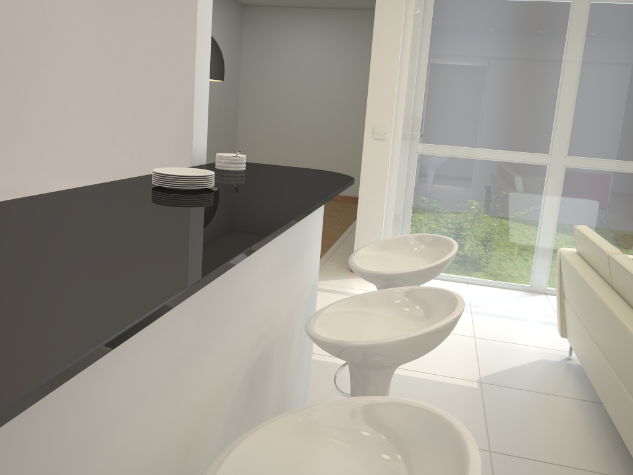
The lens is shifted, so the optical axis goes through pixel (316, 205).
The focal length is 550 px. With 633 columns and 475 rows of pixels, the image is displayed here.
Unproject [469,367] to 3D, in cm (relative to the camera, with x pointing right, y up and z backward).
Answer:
(96, -101, -342)

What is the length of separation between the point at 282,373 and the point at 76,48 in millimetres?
1756

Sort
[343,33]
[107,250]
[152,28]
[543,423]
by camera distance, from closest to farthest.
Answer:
[107,250]
[152,28]
[543,423]
[343,33]

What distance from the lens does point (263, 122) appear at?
9627 millimetres

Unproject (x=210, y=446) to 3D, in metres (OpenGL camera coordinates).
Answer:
(-0.26, -0.60, -1.35)

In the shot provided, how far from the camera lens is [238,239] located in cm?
122

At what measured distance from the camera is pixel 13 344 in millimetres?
635

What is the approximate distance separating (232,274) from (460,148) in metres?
4.03

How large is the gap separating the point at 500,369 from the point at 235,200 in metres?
2.45

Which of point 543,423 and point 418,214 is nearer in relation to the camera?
point 543,423

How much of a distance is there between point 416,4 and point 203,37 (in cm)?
296

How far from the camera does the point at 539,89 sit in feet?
15.8

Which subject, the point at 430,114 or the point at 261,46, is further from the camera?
the point at 261,46

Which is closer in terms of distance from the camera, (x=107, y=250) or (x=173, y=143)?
(x=107, y=250)

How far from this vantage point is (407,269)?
226cm

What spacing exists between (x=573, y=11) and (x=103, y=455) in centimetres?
498

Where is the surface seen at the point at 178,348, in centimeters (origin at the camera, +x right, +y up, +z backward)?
(-28, -29, -111)

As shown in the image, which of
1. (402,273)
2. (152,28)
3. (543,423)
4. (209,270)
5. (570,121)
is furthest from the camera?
(570,121)

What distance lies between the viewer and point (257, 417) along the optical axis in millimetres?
1736

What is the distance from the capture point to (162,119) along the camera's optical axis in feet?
8.20

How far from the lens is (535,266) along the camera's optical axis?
5028 mm

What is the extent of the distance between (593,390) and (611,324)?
1.02 m

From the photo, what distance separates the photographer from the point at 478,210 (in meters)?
5.08
